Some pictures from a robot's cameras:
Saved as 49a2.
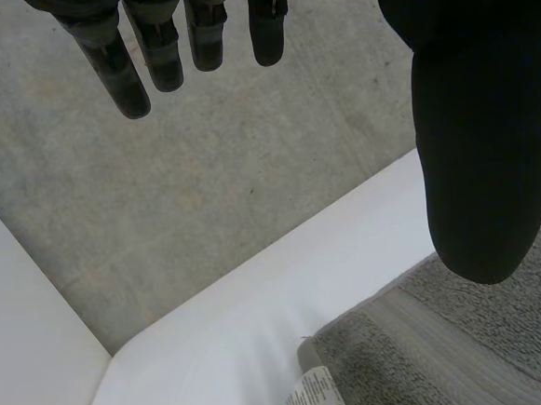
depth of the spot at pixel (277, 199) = 66.8 cm.
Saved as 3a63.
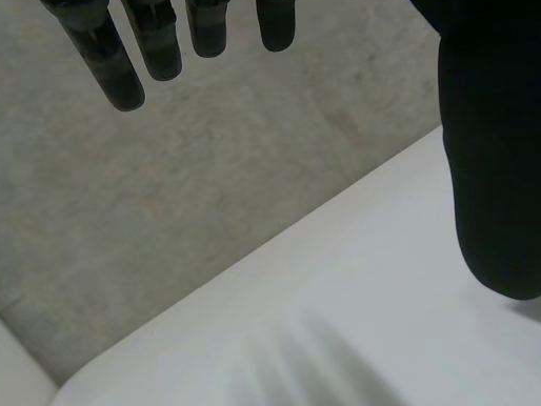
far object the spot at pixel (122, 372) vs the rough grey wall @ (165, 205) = The rough grey wall @ (165, 205).
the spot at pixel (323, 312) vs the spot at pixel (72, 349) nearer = The spot at pixel (323, 312).
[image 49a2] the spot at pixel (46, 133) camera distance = 58.7 cm.
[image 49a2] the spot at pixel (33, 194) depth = 59.3 cm.
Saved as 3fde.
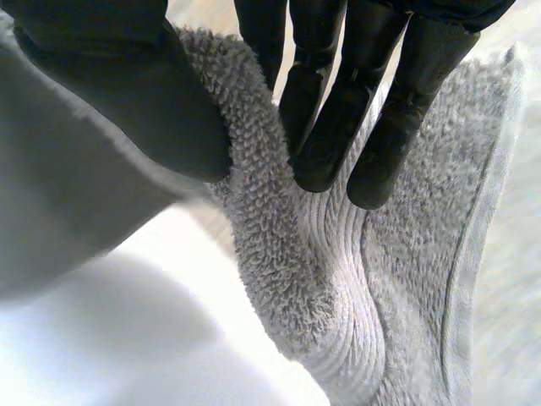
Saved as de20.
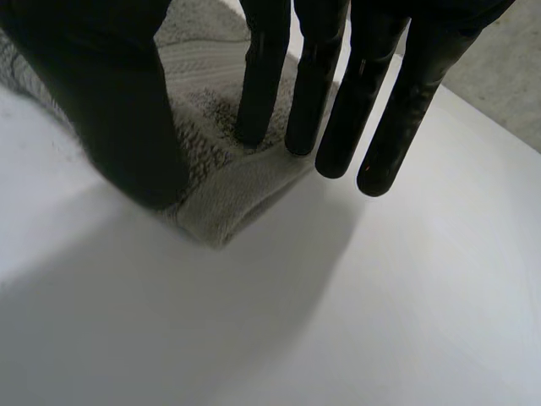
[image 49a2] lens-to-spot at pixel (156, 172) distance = 62.4 cm.
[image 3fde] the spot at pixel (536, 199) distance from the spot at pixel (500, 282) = 14.7 cm.
